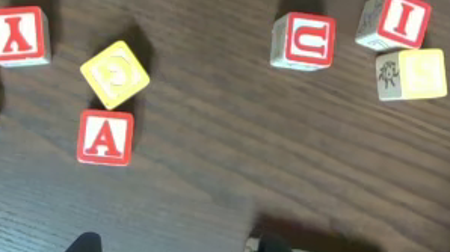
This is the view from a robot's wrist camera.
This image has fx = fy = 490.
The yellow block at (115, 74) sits 28.5 centimeters from the camera.
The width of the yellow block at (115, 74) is 3.0 centimeters.
